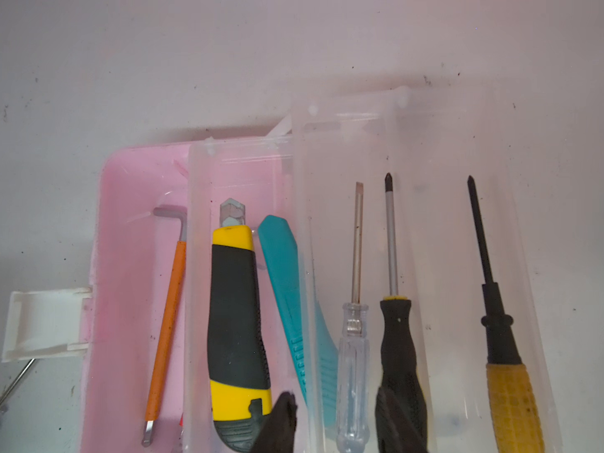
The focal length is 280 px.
> What does the arm have to do, in the gripper's frame, to bring its fingertips to the yellow-handled screwdriver at <513, 413>? Measure in centimeters.
right by 9.6, then down by 4.9, then forward by 3.0
> Which is the closer one to the gripper tips, the orange pen at <168, 328> or the teal knife at <282, 276>?
teal knife
> how far forward along the approach axis is the black-handled screwdriver at <396, 336> relative to the finger tips
Measure in centimeters.
5.5
> Tell me the along-axis distance from the gripper's tips to the yellow-black knife at <238, 328>. Measure in centimeters.
8.6
> How far must the arm move sideways so the gripper is aligned with the yellow-black knife at <238, 328>? Measure in centimeters.
left by 6.1
